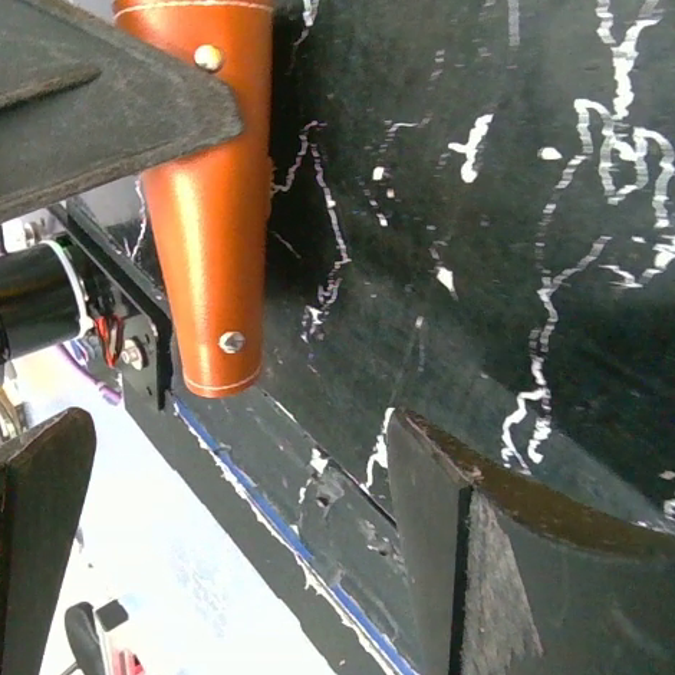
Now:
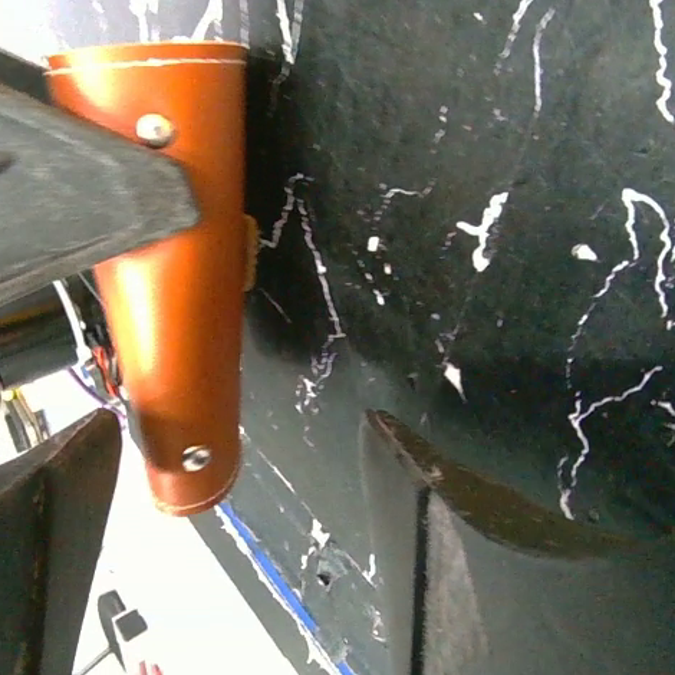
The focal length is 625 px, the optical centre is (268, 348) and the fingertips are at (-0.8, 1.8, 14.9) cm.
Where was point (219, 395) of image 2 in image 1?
[249, 295]
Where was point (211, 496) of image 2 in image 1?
[242, 380]
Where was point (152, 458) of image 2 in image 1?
[193, 344]
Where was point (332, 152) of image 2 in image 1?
[344, 99]
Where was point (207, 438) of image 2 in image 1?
[240, 327]
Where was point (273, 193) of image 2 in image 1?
[290, 140]
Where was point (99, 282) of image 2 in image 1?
[149, 197]
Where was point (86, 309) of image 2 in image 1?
[90, 280]
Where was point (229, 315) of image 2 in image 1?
[258, 224]
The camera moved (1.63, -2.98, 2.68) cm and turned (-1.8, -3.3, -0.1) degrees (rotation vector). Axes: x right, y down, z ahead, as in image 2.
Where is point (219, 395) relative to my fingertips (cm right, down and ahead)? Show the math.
In image 1: (249, 295)
Lens distortion: small
Without the rotation = (249, 295) rotated by (1.8, 3.3, 0.1) degrees = (285, 275)
Shift in y = 275 - 395 = -120 px
Pixels from centre = 275 - 348 = -73 px
Depth = (focal length · move down - pixels from centre · move ahead) / shift = (625 · (-2.98) - (-73) · 2.68) / (-120) = (-1862.5 - (-195.64)) / (-120) = -1666.86 / (-120) = 13.9 cm
Right of the camera = (x - centre x) · depth / focal length = (219 - 268) · 13.9 / 625 = -1.1 cm
Down from the camera = (y - centre y) · depth / focal length = (395 - 348) · 13.9 / 625 = 1.0 cm
Offset = (right, down, depth) - fingertips = (-1.1, 1.0, 13.9) - (-0.8, 1.8, 14.9) = (-0.3, -0.8, -1.0) cm
Between the fingers? maybe
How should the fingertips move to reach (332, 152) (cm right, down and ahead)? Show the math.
In image 1: (344, 99)
Lens distortion: small
Without the rotation = (344, 99) rotated by (1.8, 3.3, 0.1) degrees = (383, 74)
Shift in y = 74 - 152 = -78 px
Pixels from centre = 74 - 348 = -274 px
Depth = (focal length · move down - pixels from centre · move ahead) / shift = (625 · (-2.98) - (-274) · 2.68) / (-78) = (-1862.5 - (-734.32)) / (-78) = -1128.18 / (-78) = 14.5 cm
Right of the camera = (x - centre x) · depth / focal length = (332 - 268) · 14.5 / 625 = 1.5 cm
Down from the camera = (y - centre y) · depth / focal length = (152 - 348) · 14.5 / 625 = -4.5 cm
Offset = (right, down, depth) - fingertips = (1.5, -4.5, 14.5) - (-0.8, 1.8, 14.9) = (2.3, -6.3, -0.4) cm
Between the fingers? no
